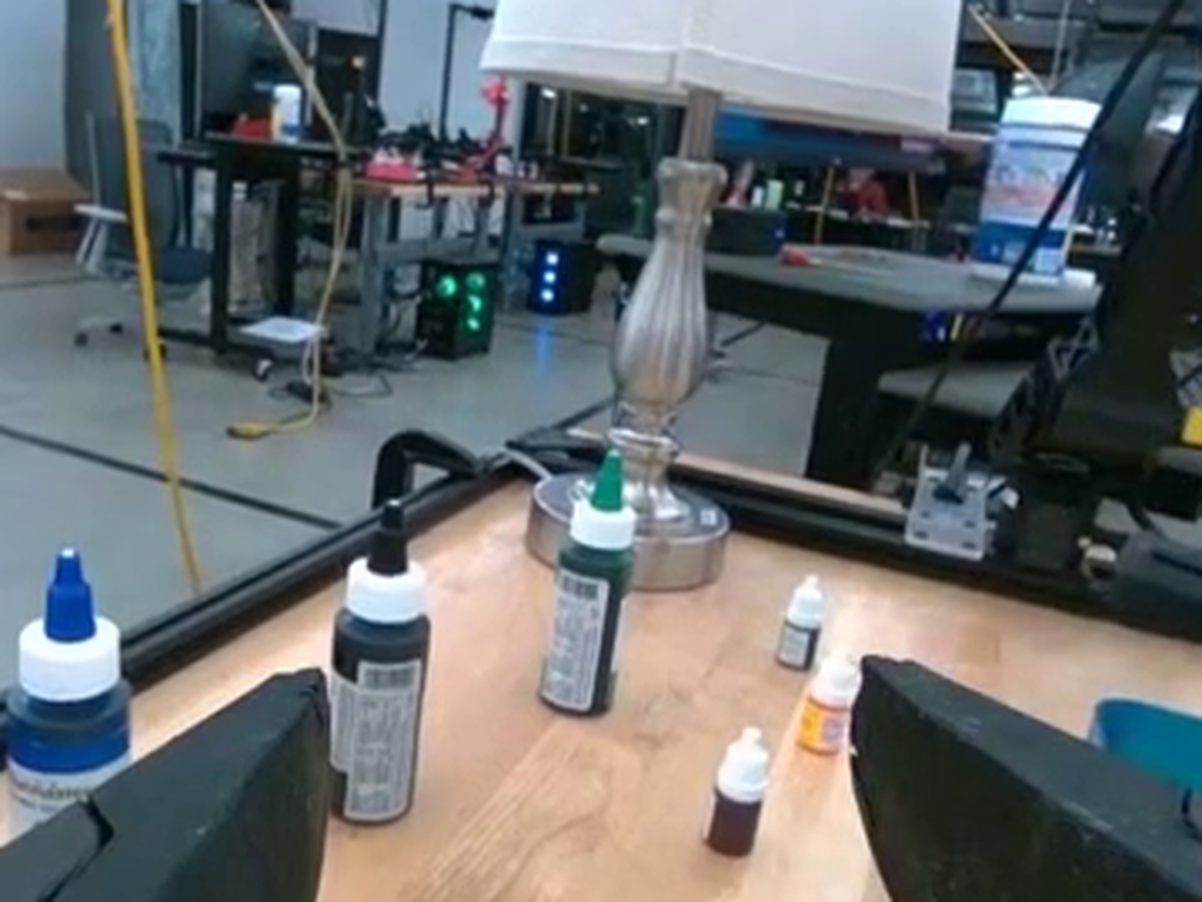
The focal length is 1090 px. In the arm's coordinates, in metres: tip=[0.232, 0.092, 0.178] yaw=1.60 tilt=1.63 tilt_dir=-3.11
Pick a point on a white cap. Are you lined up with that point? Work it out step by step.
White cap: pixel (746, 770)
Going straight down, the gripper lands: below the picture
Gap right in the picture: about 0.105 m
Gap up in the picture: about 0.258 m
Picture right, in the arm's axes = (cos(yaw), sin(yaw)) = (cos(1.60), sin(1.60)) = (-0.029, 1.000)
Picture up, in the arm's axes = (-sin(yaw), cos(yaw)) = (-1.000, -0.029)
Move = gap right * picture right + gap up * picture up = 0.105 * (-0.029, 1.000) + 0.258 * (-1.000, -0.029) = (-0.261, 0.098) m
Target = tip + move = (0.232, 0.092) + (-0.261, 0.098) = (-0.029, 0.190) m
Distance to move = sqrt((-0.261)^2 + 0.098^2) = 0.279 m
Lined up (within 0.02 m)? 0.279 >= 0.02, so no
